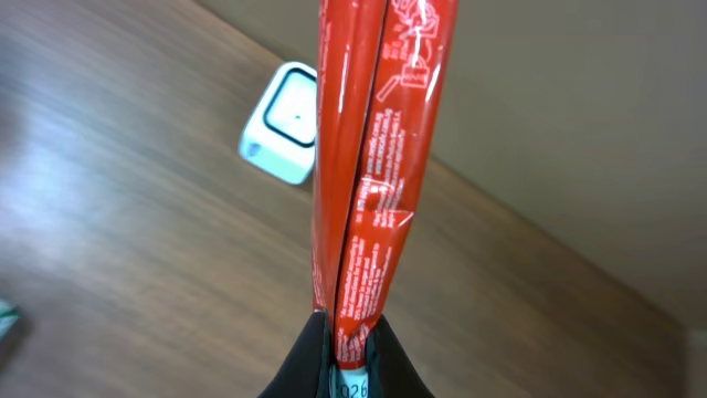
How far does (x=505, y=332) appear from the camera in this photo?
0.521m

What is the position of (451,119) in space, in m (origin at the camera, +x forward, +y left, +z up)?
(0.500, -0.141, 0.109)

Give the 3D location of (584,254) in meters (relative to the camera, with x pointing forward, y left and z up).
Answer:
(0.614, -0.406, -0.098)

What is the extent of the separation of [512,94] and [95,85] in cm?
50.0

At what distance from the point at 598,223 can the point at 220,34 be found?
62.5cm

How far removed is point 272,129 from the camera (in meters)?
0.419

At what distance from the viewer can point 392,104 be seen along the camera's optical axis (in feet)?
0.218

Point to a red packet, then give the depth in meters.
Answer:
[370, 166], 0.071 meters

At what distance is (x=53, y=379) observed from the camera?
33.4 cm

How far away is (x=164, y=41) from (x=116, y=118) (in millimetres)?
128

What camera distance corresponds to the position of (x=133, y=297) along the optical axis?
1.231 feet

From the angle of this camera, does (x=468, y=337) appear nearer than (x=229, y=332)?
No

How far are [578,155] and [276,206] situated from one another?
0.393 m

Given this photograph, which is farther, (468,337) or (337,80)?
(468,337)

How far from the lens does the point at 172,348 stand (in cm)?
37.4

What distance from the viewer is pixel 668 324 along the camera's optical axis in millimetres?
646

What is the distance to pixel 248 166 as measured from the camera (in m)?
0.462

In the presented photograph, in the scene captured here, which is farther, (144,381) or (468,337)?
(468,337)
